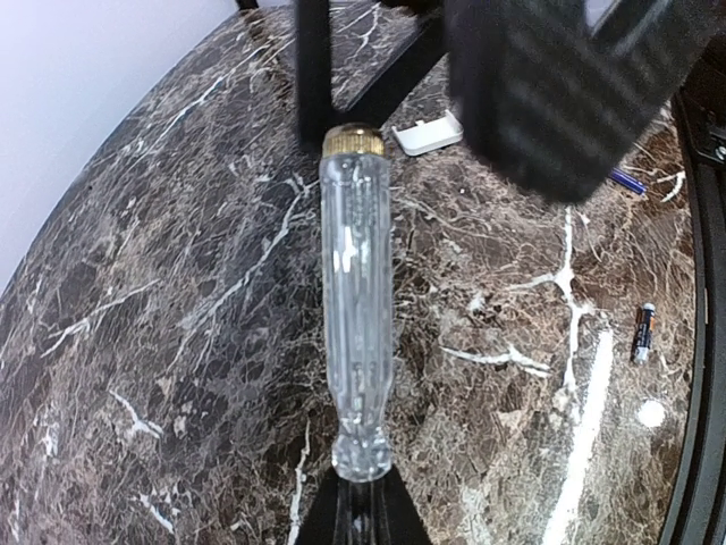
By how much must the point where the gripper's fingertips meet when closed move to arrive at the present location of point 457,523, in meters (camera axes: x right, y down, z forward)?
(0.057, 0.090, 0.095)

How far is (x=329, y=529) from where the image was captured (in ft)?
0.21

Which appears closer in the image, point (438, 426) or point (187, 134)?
point (438, 426)

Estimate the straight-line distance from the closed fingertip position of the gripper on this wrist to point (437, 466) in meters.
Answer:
0.14

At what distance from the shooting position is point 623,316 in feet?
0.73

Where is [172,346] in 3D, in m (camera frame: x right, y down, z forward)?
(-0.142, 0.057, 0.280)

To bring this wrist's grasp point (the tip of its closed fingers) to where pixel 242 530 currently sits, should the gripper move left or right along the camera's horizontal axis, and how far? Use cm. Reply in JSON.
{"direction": "left", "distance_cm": 7.4}

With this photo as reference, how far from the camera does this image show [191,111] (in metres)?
0.44

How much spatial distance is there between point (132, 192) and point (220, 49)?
0.30 m

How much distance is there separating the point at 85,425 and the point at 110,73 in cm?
49.7

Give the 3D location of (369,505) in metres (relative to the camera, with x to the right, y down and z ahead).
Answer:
(0.003, 0.049, 0.073)

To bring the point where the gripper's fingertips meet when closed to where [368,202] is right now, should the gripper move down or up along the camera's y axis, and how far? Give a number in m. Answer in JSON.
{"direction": "up", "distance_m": 0.068}

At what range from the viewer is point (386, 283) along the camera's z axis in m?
0.08

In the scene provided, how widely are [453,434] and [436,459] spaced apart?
0.02 meters

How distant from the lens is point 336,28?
47.2 cm

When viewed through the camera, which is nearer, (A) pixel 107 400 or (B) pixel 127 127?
(A) pixel 107 400

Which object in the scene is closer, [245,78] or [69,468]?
[69,468]

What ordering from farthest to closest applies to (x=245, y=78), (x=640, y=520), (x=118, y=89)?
(x=118, y=89) > (x=245, y=78) > (x=640, y=520)

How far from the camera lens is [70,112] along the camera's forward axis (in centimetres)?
42.2

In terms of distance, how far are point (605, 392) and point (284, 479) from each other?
0.21 meters

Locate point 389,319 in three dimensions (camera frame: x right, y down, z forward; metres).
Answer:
(0.007, 0.009, 0.076)

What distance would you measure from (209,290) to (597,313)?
0.29 meters

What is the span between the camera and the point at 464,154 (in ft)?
1.03

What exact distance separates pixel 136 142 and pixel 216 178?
18.6 cm

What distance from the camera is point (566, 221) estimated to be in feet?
0.86

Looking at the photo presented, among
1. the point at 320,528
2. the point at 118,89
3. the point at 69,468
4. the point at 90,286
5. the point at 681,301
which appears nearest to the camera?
the point at 320,528

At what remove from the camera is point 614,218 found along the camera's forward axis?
256 mm
